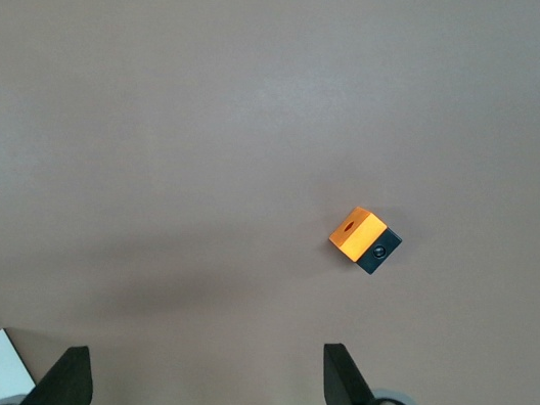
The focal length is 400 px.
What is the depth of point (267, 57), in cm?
62.4
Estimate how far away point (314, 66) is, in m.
0.624
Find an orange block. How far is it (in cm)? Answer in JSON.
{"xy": [361, 227], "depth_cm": 58.3}
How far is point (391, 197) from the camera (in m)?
0.650
